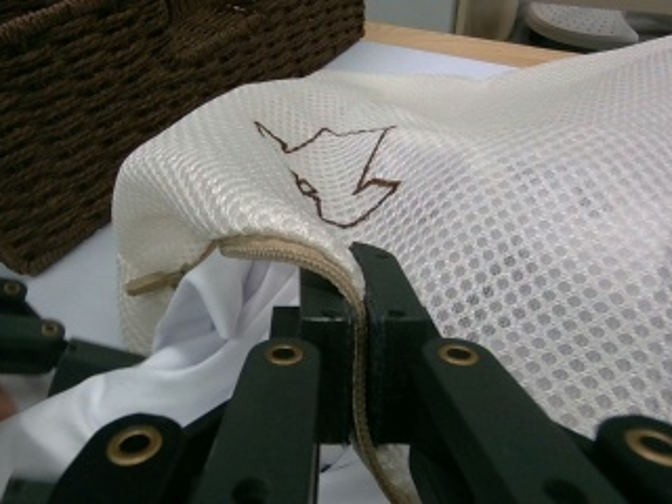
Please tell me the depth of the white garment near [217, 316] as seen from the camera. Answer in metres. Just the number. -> 0.127
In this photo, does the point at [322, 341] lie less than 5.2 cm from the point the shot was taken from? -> no
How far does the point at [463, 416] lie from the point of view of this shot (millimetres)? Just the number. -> 57
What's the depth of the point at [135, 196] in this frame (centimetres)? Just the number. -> 12.8
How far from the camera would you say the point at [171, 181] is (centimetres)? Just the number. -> 10.9
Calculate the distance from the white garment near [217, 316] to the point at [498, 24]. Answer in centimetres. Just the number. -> 174.0
